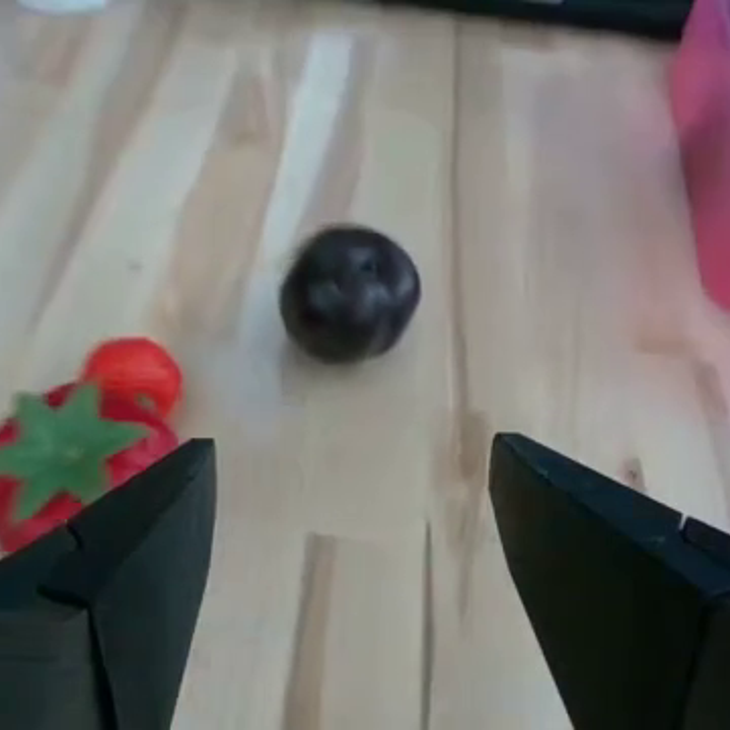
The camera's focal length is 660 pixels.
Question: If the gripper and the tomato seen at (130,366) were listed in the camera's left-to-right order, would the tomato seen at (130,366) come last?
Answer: no

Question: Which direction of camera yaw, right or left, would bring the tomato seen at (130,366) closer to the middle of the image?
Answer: left

